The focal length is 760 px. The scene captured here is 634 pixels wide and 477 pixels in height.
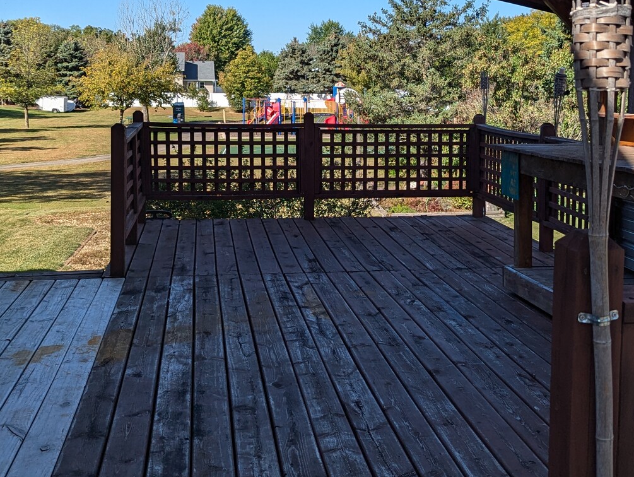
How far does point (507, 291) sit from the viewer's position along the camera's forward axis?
462 cm

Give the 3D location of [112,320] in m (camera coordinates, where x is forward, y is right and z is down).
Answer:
(4.21, -1.08, 0.42)

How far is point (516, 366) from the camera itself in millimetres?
3361

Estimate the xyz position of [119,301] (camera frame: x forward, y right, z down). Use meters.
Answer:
(4.59, -1.14, 0.35)

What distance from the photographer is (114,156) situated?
5077 millimetres

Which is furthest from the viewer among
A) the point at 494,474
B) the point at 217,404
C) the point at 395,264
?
the point at 395,264

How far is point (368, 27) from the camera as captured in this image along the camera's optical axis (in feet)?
92.4

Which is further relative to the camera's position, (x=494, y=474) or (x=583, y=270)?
(x=494, y=474)

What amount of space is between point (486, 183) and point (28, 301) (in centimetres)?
453

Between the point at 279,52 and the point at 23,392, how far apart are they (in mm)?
54123

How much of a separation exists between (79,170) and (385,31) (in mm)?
14286

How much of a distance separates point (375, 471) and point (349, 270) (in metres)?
2.91

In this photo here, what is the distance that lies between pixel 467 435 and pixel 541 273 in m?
2.01

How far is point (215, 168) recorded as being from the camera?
24.3ft

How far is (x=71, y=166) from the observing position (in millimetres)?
18697

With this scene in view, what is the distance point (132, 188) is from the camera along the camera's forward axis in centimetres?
625

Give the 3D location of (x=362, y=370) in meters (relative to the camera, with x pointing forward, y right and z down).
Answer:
(3.37, 0.21, 0.57)

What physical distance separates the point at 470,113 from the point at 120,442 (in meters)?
17.4

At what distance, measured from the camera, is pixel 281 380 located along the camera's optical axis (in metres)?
3.28

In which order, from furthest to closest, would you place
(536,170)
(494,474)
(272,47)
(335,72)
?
1. (272,47)
2. (335,72)
3. (536,170)
4. (494,474)

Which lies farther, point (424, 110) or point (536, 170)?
point (424, 110)

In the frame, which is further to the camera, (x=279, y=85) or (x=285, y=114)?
(x=279, y=85)

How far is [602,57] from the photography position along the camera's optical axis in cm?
124
